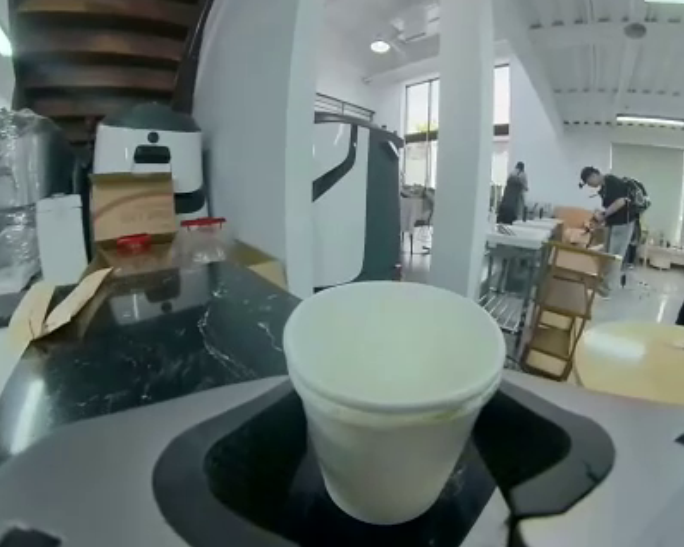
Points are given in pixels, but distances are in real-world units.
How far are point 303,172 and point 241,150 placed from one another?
41.5 centimetres

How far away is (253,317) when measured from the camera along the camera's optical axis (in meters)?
0.28

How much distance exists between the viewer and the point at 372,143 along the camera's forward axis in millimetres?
1170

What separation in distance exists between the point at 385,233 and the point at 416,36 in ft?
20.21

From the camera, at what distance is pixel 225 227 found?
3.594 ft

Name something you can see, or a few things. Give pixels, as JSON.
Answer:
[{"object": "black counter", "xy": [124, 329]}, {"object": "cup", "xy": [392, 396]}, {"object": "cardboard box", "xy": [133, 208]}]

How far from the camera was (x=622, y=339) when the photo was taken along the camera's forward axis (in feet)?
1.13

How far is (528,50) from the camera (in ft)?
5.32

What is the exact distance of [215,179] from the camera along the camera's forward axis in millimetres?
1328

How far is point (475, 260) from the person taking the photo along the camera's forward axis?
120.9 cm

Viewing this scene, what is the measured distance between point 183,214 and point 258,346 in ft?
3.89

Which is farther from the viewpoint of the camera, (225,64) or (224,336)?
(225,64)

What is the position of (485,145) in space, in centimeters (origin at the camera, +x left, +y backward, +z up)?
(-68.3, -104.0, 62.0)

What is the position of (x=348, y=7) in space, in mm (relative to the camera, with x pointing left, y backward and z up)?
(126, -3944, 5611)

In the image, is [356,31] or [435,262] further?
[356,31]

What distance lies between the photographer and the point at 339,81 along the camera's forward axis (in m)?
6.05

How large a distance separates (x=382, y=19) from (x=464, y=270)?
6.41 metres

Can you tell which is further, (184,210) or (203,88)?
(203,88)
